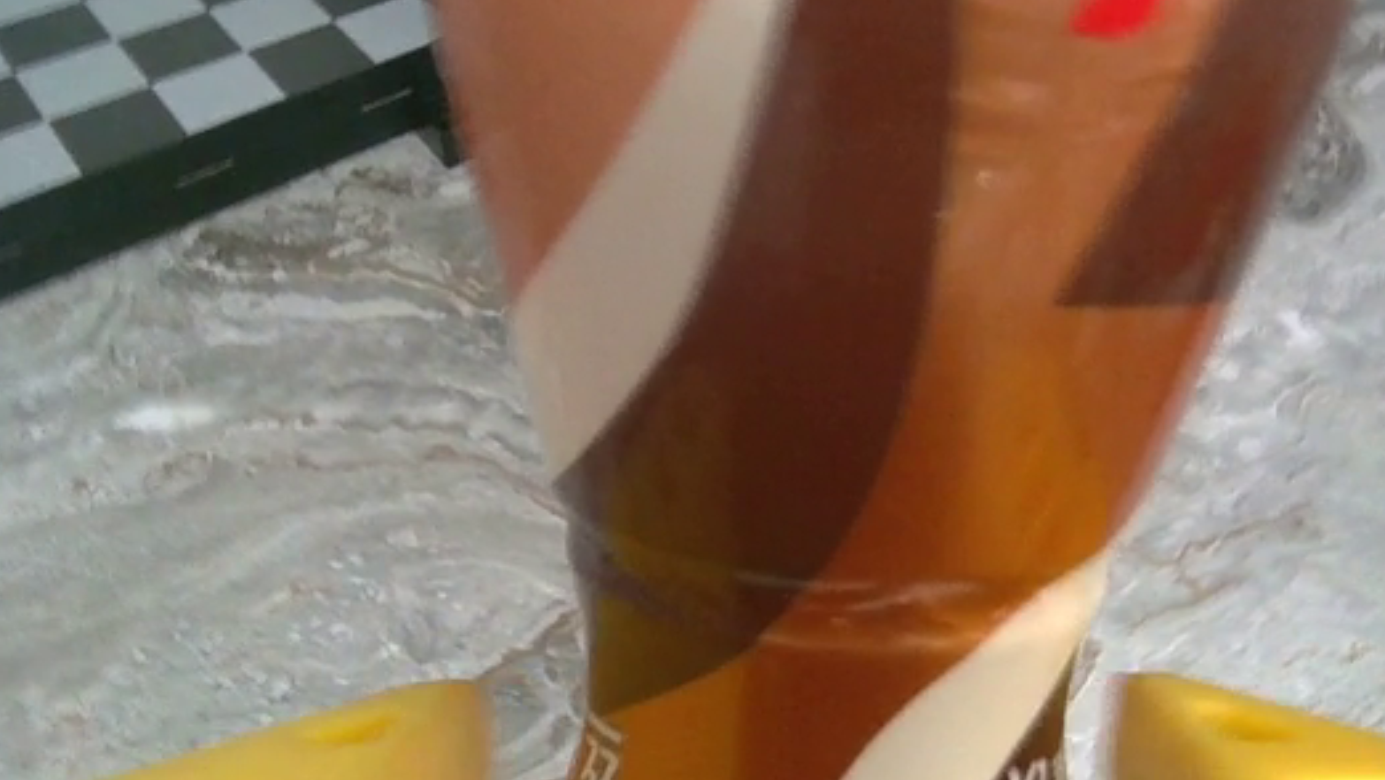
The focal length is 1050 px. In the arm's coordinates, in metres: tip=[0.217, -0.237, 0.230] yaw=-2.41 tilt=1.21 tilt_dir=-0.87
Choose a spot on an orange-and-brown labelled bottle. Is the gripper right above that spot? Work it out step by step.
Orange-and-brown labelled bottle: pixel (847, 372)
Where the gripper would land: (794, 738)
Offset right in the image ≈ -0.001 m
Offset up in the image ≈ 0.001 m
Image right, in the arm's axes = (cos(yaw), sin(yaw)) = (cos(-2.41), sin(-2.41)) = (-0.744, -0.668)
Image up, in the arm's axes = (-sin(yaw), cos(yaw)) = (0.668, -0.744)
Move = offset right · image right + offset up · image up = -0.001 · (-0.744, -0.668) + 0.001 · (0.668, -0.744) = (0.001, 0.000) m
New position = tip + move = (0.217, -0.237) + (0.001, 0.000) = (0.218, -0.237) m
Length of the move = √(0.001² + 0.000²) = 0.001 m
Lined up (within 0.02 m)? 0.001 < 0.02, so yes
